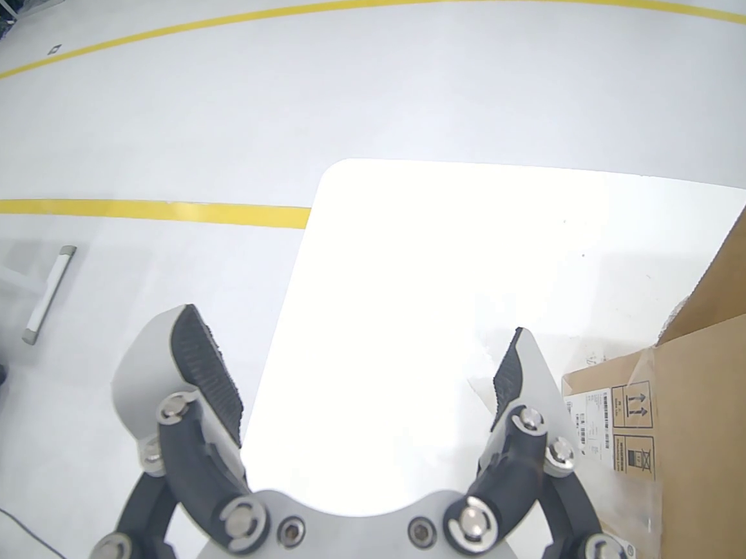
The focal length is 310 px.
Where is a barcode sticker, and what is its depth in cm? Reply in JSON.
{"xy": [587, 410], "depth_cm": 28.4}
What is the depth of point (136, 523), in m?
0.075
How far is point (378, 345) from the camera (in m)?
0.404
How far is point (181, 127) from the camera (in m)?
1.527
